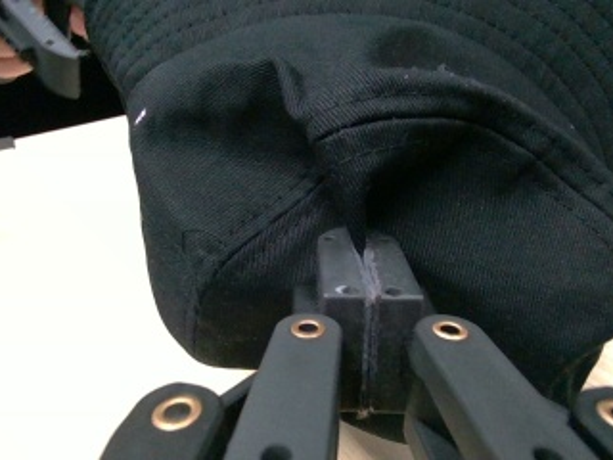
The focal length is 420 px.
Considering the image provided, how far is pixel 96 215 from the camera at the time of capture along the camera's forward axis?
1.256 ft

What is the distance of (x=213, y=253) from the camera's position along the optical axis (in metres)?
0.100

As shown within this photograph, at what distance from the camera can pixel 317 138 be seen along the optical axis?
0.288 ft

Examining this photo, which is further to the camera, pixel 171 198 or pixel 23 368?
pixel 23 368

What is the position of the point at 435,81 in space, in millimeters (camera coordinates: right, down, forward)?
(27, -30, 85)

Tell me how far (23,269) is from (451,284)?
335 millimetres

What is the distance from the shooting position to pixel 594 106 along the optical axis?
0.118 m

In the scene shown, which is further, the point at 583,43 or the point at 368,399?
the point at 583,43

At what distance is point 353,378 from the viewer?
0.083m

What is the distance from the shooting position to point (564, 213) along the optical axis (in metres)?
0.092

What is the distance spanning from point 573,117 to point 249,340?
0.112m

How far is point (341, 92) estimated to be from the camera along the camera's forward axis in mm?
88

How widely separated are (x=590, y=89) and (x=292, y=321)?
0.108 meters

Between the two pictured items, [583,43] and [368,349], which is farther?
[583,43]

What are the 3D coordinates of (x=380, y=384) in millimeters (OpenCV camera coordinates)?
(15, 31, 83)

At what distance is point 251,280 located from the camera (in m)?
0.100

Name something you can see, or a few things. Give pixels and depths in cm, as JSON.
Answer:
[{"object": "hat", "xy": [405, 161], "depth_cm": 9.1}, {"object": "table", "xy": [29, 288], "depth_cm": 30.0}]
